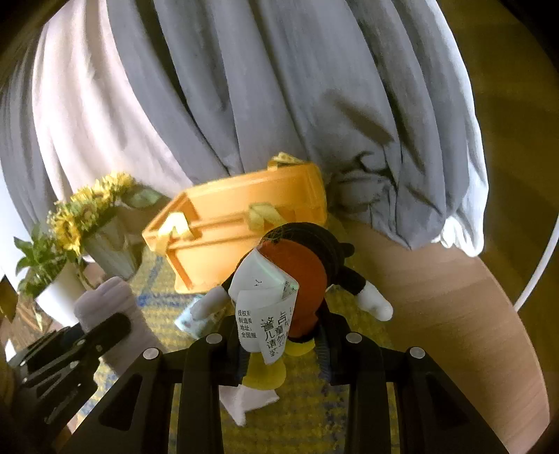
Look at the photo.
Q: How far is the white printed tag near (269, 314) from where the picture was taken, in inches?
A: About 2.8 inches from the camera.
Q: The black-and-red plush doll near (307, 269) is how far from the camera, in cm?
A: Close to 8.9 centimetres.
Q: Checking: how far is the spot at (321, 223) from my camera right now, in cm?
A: About 27.4 centimetres.
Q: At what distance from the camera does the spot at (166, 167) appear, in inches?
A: It's 19.5 inches away.
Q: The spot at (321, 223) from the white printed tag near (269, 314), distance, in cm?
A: It comes to 21.6 centimetres.
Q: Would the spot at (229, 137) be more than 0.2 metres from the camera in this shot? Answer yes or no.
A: Yes.
